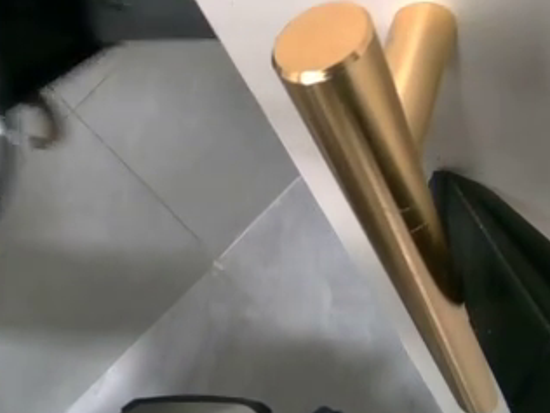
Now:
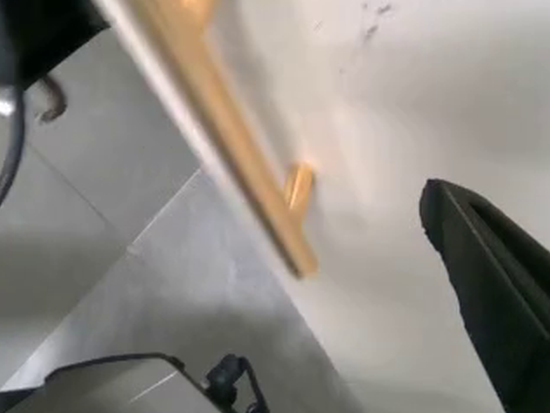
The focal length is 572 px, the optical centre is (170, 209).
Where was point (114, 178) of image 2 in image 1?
[201, 191]
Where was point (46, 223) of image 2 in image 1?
[128, 238]
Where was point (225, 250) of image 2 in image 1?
[320, 272]
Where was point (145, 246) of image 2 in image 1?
[232, 262]
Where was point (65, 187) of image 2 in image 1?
[149, 201]
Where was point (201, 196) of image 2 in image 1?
[296, 210]
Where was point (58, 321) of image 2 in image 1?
[136, 337]
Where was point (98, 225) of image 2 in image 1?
[183, 240]
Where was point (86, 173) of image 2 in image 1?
[172, 186]
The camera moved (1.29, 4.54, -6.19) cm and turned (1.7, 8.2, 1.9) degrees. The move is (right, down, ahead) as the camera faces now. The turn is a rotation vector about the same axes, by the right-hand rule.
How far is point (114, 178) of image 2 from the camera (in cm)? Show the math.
In image 1: (201, 191)
Lens distortion: small
Corrected for the turn = (201, 191) rotated by (-1.7, -8.2, -1.9) degrees = (119, 208)
Shift in y = 208 - 178 = 30 px
Pixels from centre = 208 - 209 = -1 px
Depth = (focal length * move down - pixels from centre * move ahead) / shift = (572 * 4.54 - (-1) * (-6.19)) / 30 = (2596.88 - 6.19) / 30 = 2590.69 / 30 = 86.4 cm
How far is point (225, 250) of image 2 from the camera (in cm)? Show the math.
In image 1: (320, 272)
Lens distortion: small
Corrected for the turn = (320, 272) rotated by (-1.7, -8.2, -1.9) degrees = (238, 284)
Shift in y = 284 - 250 = 34 px
Pixels from centre = 284 - 209 = 75 px
Depth = (focal length * move down - pixels from centre * move ahead) / shift = (572 * 4.54 - 75 * (-6.19)) / 34 = (2596.88 - (-464.25)) / 34 = 3061.13 / 34 = 90.0 cm
